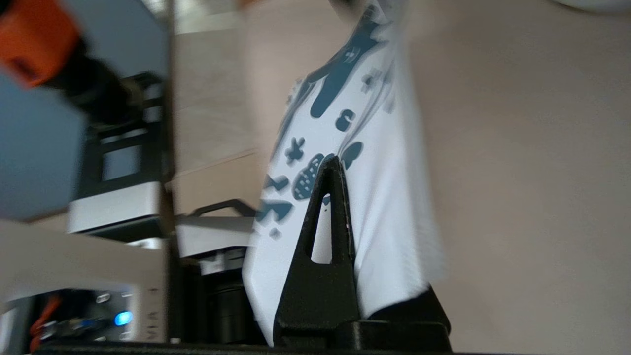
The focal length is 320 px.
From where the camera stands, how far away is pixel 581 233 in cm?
18.2

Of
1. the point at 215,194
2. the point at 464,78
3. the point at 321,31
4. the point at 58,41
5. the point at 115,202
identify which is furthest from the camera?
the point at 215,194

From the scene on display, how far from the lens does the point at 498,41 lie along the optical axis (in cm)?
25.7

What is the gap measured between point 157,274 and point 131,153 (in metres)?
0.21

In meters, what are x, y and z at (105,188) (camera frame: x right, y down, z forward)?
(-0.327, 0.015, 0.488)

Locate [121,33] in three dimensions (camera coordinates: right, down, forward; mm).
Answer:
(-786, -583, 1268)

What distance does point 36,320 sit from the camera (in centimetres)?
40.0

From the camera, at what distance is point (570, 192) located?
19.4 centimetres

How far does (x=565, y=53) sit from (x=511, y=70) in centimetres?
4.0

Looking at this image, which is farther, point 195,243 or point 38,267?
point 195,243

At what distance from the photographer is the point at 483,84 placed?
0.24 meters

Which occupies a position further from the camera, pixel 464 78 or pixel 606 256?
pixel 464 78

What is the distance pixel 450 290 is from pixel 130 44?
1.55m

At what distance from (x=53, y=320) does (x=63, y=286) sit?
133mm

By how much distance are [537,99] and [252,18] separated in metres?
0.27

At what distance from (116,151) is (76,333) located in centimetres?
27.4

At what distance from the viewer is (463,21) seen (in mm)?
275

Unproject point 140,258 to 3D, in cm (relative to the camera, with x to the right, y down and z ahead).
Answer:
(-22.1, 10.0, 39.6)

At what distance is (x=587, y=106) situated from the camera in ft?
0.70

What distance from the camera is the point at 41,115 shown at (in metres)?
0.86

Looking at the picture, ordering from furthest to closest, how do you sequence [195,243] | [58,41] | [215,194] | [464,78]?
[215,194] > [195,243] > [58,41] > [464,78]

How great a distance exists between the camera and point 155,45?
58.86 inches

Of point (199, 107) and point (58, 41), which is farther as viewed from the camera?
point (199, 107)
